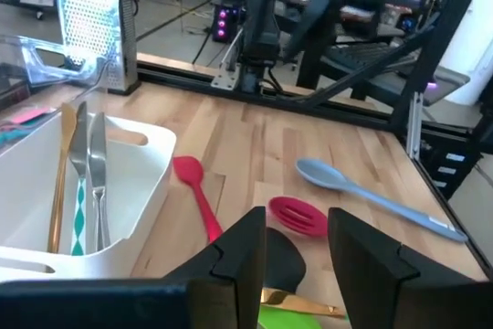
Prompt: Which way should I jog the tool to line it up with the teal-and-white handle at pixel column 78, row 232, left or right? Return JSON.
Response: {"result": "left"}

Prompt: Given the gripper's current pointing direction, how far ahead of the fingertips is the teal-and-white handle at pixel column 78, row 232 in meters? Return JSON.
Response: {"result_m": 0.142}

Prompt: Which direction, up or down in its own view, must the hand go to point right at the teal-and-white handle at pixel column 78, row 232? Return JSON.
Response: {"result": "down"}

